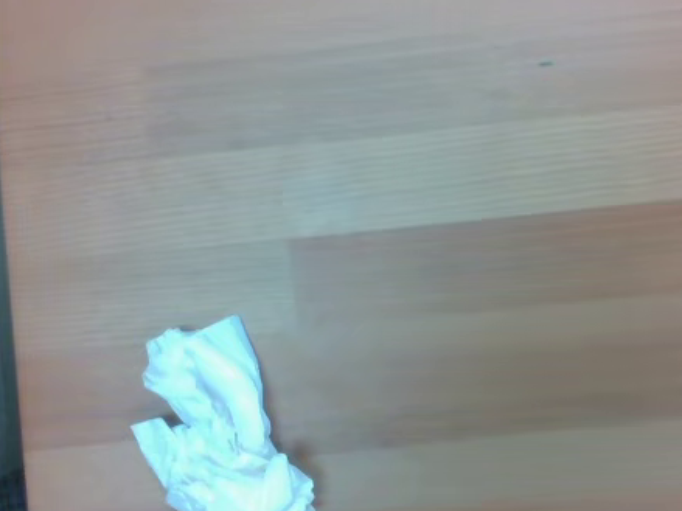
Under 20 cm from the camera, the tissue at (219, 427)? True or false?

False

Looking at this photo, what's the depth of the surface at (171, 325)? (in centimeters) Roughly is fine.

The camera is 47 cm from the surface at (171, 325).

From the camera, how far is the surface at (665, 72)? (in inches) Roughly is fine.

Its depth is about 18 in.

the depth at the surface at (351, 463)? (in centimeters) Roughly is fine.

Looks like 46 cm.

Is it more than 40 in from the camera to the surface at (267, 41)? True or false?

False

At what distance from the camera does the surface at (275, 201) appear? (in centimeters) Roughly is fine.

It's roughly 47 cm from the lens.

